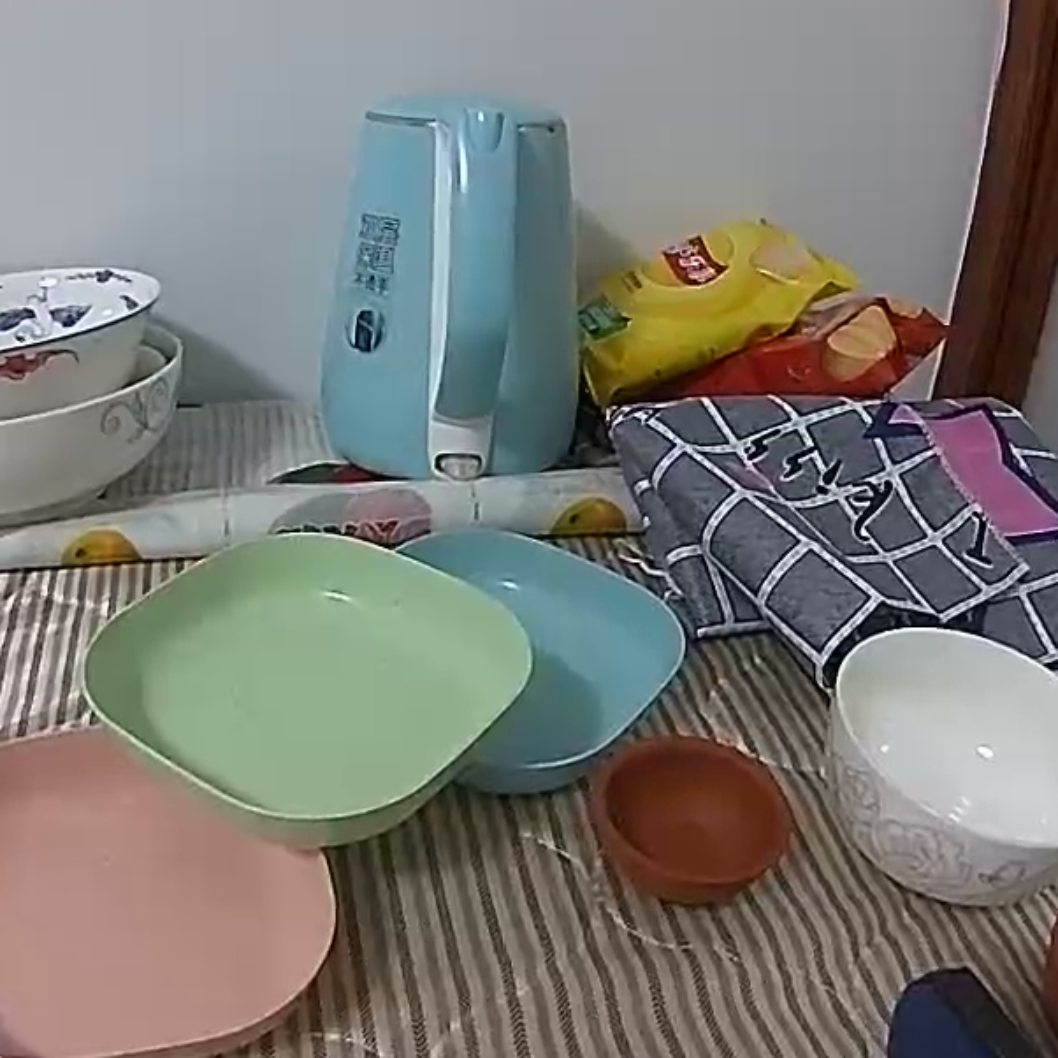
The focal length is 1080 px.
[request] For the slowest grab of the checked cloth at (x=900, y=521), should the gripper parked at the left or right edge of the picture be used?
[reply] left
[request] If the green plate at (x=306, y=682) were pushed sideways toward the image's middle, would it go right or left?
[reply] right
[request] Is the brown bowl at (x=693, y=819) closer to the left or right edge of the photo?
[reply] right
